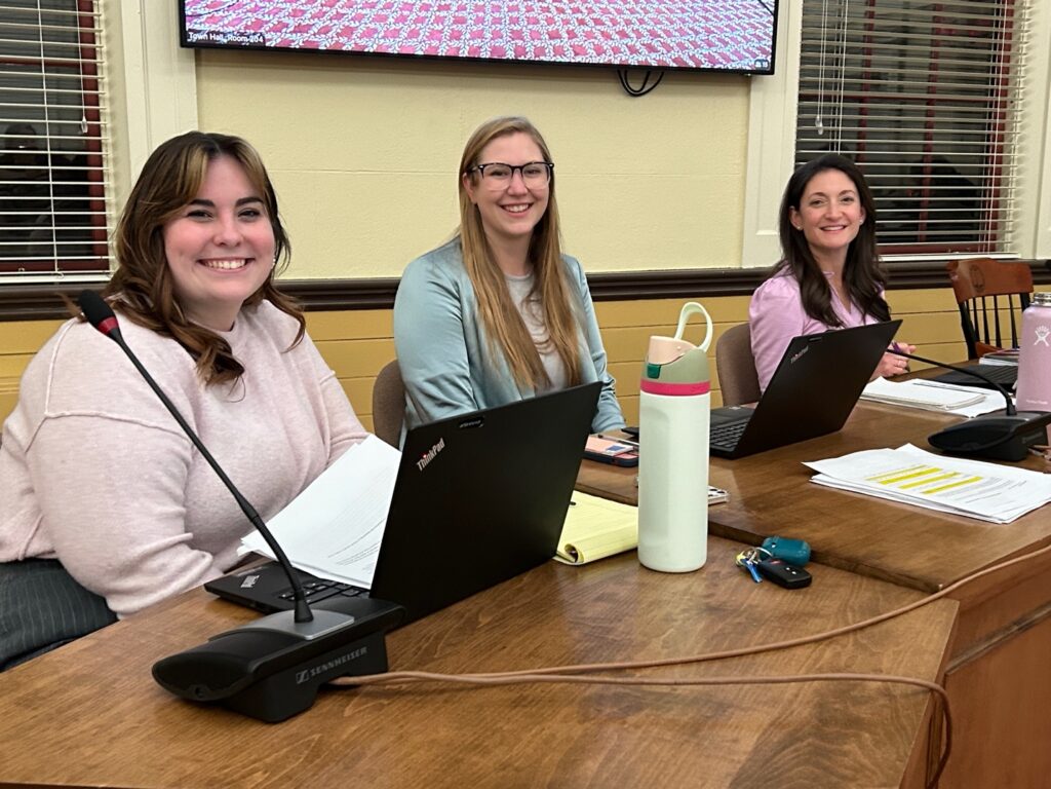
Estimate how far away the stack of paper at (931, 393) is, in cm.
227.5
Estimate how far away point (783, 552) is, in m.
1.275
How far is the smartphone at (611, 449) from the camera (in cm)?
177.2
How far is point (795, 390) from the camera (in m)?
1.808
